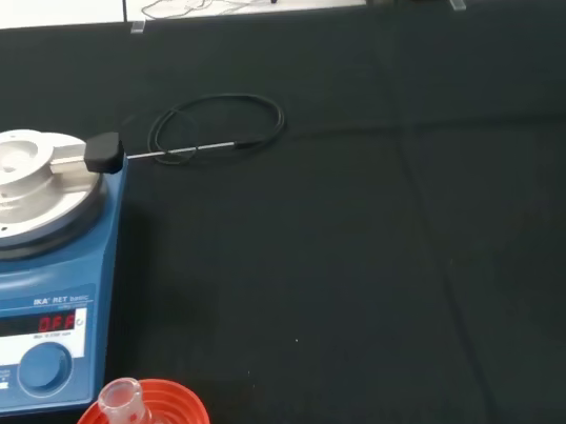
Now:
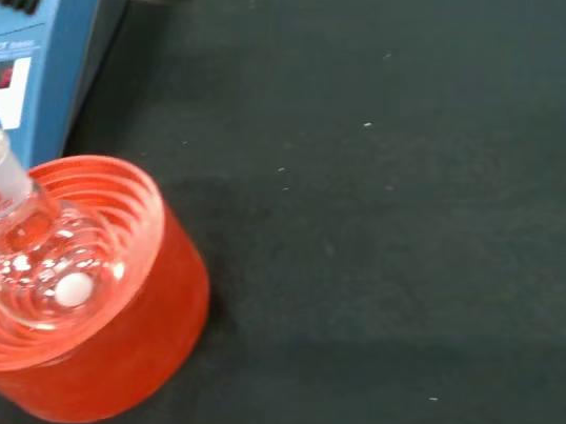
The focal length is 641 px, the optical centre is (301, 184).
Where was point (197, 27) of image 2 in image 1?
[172, 267]
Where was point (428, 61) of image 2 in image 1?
[327, 298]
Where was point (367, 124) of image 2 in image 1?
[298, 341]
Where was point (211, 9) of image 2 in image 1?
[180, 254]
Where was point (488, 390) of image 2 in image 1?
out of view
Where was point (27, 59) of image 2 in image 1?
[84, 309]
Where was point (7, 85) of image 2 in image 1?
[71, 327]
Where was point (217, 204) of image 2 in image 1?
[213, 399]
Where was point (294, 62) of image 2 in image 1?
[244, 296]
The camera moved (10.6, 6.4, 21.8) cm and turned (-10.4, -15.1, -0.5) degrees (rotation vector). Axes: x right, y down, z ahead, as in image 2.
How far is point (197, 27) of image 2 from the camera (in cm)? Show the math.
In image 1: (172, 267)
Lens distortion: small
Corrected for the turn = (172, 267) rotated by (10.4, 15.1, 0.5) degrees = (343, 149)
Disparity in x = 343 - 197 = 146 px
Pixels from centre = 343 - 301 = 42 px
Depth = (focal length * move right - pixels from centre * move ahead) / disparity = (641 * 10.6 - 42 * 21.8) / 146 = (6794.6 - 915.6) / 146 = 5879 / 146 = 40.3 cm
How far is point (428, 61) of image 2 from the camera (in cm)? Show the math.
In image 1: (327, 298)
Lens distortion: small
Corrected for the turn = (327, 298) rotated by (10.4, 15.1, 0.5) degrees = (500, 183)
Disparity in y = 183 - 61 = 122 px
Pixels from centre = 183 - 184 = -1 px
Depth = (focal length * move down - pixels from centre * move ahead) / disparity = (641 * 6.4 - (-1) * 21.8) / 122 = (4102.4 - (-21.8)) / 122 = 4124.2 / 122 = 33.8 cm
